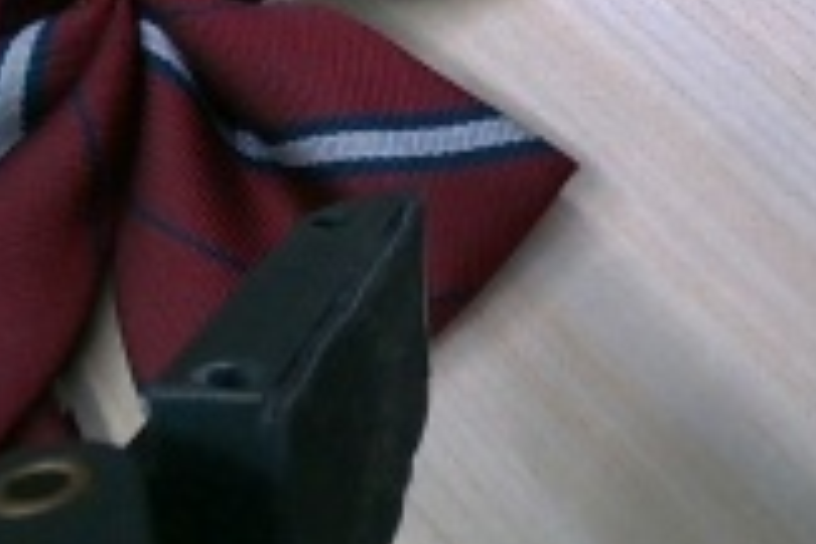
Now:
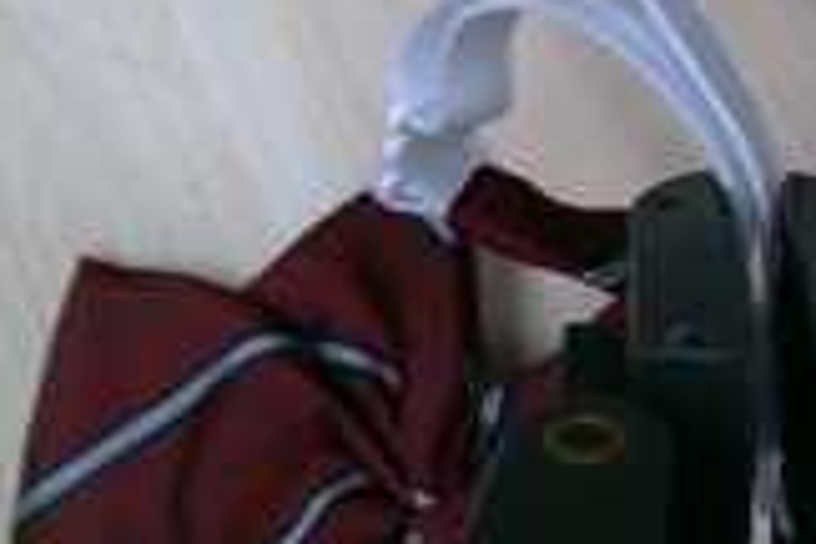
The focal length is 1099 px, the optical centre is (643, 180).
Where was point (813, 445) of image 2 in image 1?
on the gripper
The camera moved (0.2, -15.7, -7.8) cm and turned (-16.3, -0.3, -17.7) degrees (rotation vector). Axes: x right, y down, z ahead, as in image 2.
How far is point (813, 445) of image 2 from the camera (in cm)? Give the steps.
Same point in image 1: it moves with the camera, so can't triangulate
Depth ≈ 8.0 cm
